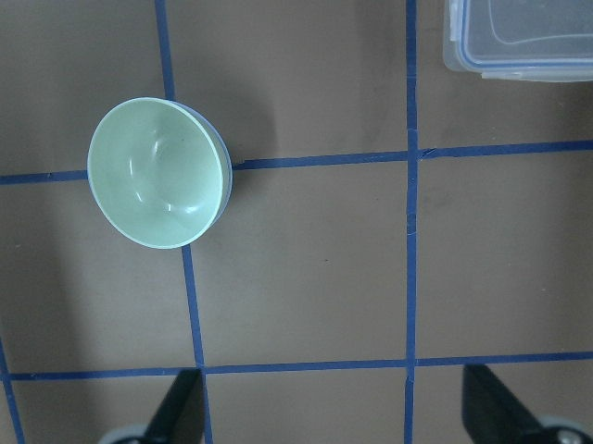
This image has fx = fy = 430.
Which of the surface at x=281, y=275 and the surface at x=169, y=407 is the camera farther from? Use a full sentence.
Of the surface at x=281, y=275 and the surface at x=169, y=407, the more remote from the camera is the surface at x=281, y=275.
How far does the surface at x=287, y=18 lie from the point of view of this shot? Roughly is fine. Use a full sentence.
The picture puts the surface at x=287, y=18 at a depth of 420 millimetres.
Looking at this photo, what's the depth of the surface at x=566, y=412? Roughly is fine. Use a full sentence.
The distance from the camera to the surface at x=566, y=412 is 510 millimetres.
I want to know how far the surface at x=401, y=245 is from the camera. Roughly is fine. Use a full sentence.
The surface at x=401, y=245 lies at roughly 469 millimetres from the camera.
